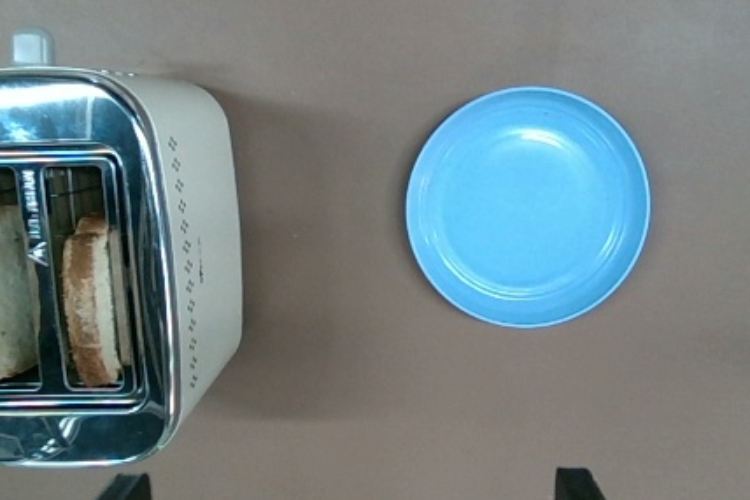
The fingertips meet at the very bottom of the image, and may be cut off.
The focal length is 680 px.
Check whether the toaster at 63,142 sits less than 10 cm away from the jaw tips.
No.
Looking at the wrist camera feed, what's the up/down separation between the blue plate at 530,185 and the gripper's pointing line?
Moving 6.3 cm up aligns it.
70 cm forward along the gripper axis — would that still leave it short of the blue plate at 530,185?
No.
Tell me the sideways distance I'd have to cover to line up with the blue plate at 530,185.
My estimate is 11.7 cm right.
